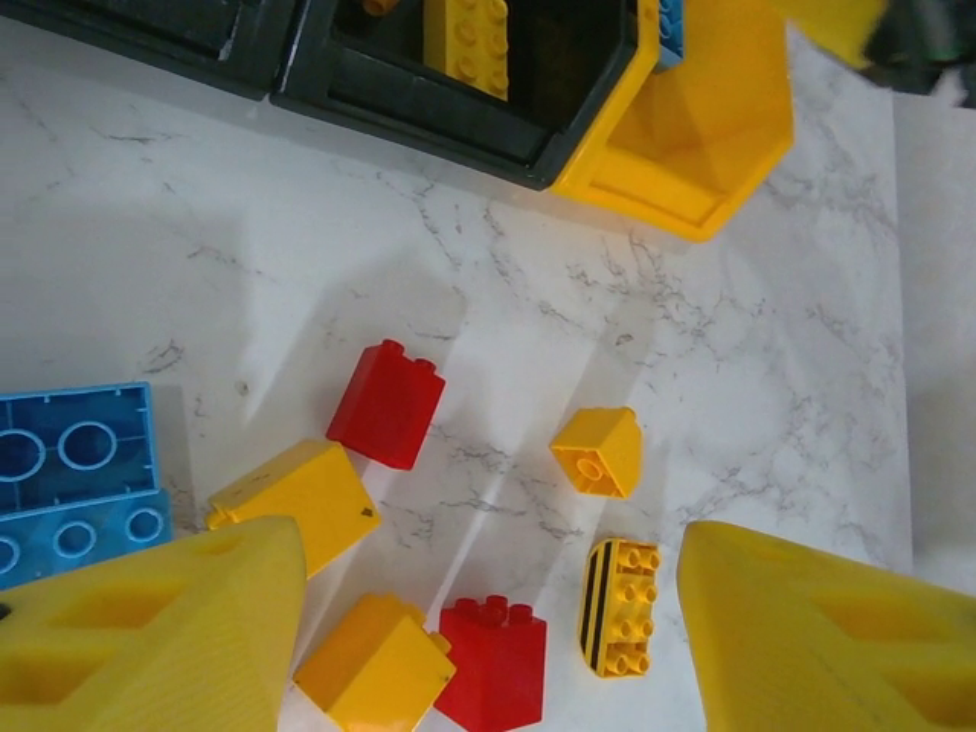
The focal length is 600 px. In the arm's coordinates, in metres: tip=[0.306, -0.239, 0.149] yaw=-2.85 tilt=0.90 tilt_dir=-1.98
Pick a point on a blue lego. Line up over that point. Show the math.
Blue lego: pixel (83, 502)
Spot straight below the gripper: (268, 493)
Error right in the picture ≈ -0.046 m
Error up in the picture ≈ -0.001 m
Picture right, in the arm's axes = (cos(yaw), sin(yaw)) = (cos(-2.85), sin(-2.85)) = (-0.958, -0.287)
Picture up, in the arm's axes = (-sin(yaw), cos(yaw)) = (0.287, -0.958)
Move = error right * picture right + error up * picture up = -0.046 * (-0.958, -0.287) + (-0.001) * (0.287, -0.958) = (0.044, 0.014) m
New position = tip + move = (0.306, -0.239) + (0.044, 0.014) = (0.350, -0.225) m
Length of the move = sqrt(0.044^2 + 0.014^2) = 0.046 m
Lined up before moving (within 0.02 m)? 0.046 >= 0.02, so no
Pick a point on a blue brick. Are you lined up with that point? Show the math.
Blue brick: pixel (63, 540)
Spot straight below the gripper: (268, 493)
Error right in the picture ≈ -0.049 m
Error up in the picture ≈ -0.010 m
Picture right, in the arm's axes = (cos(yaw), sin(yaw)) = (cos(-2.85), sin(-2.85)) = (-0.958, -0.287)
Picture up, in the arm's axes = (-sin(yaw), cos(yaw)) = (0.287, -0.958)
Move = error right * picture right + error up * picture up = -0.049 * (-0.958, -0.287) + (-0.010) * (0.287, -0.958) = (0.044, 0.024) m
New position = tip + move = (0.306, -0.239) + (0.044, 0.024) = (0.350, -0.215) m
Length of the move = sqrt(0.044^2 + 0.024^2) = 0.050 m
Lined up (within 0.02 m)? 0.050 >= 0.02, so no
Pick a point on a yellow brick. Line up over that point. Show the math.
Yellow brick: pixel (465, 31)
Spot straight below the gripper: (268, 493)
Error right in the picture ≈ 0.072 m
Error up in the picture ≈ 0.185 m
Picture right, in the arm's axes = (cos(yaw), sin(yaw)) = (cos(-2.85), sin(-2.85)) = (-0.958, -0.287)
Picture up, in the arm's axes = (-sin(yaw), cos(yaw)) = (0.287, -0.958)
Move = error right * picture right + error up * picture up = 0.072 * (-0.958, -0.287) + 0.185 * (0.287, -0.958) = (-0.016, -0.198) m
New position = tip + move = (0.306, -0.239) + (-0.016, -0.198) = (0.290, -0.437) m
Length of the move = sqrt((-0.016)^2 + (-0.198)^2) = 0.199 m
Lined up before moving (within 0.02 m)? 0.199 >= 0.02, so no
